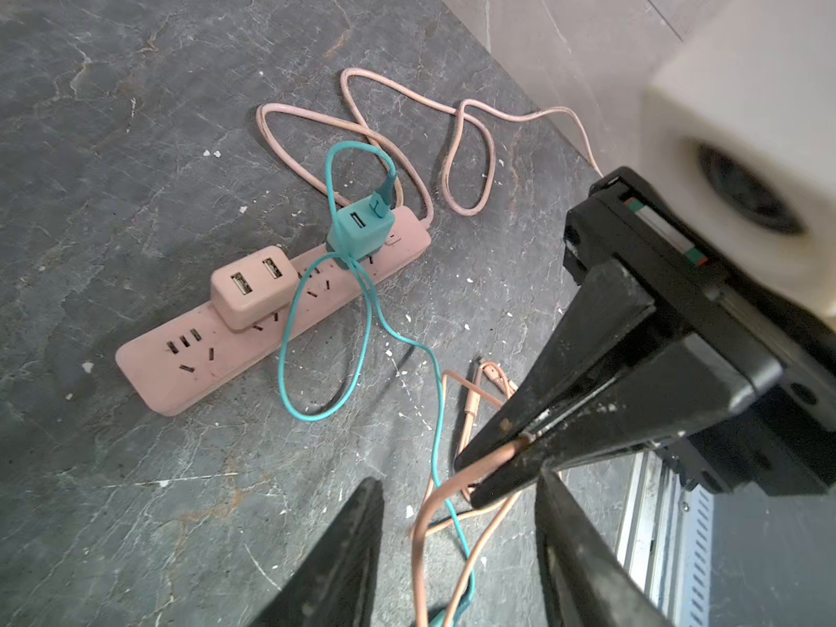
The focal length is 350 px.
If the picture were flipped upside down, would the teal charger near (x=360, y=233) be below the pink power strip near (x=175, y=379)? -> yes
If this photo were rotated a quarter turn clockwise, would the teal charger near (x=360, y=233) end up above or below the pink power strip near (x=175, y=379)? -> below
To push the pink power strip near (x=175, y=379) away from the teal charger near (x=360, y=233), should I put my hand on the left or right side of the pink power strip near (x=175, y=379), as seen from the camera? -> right
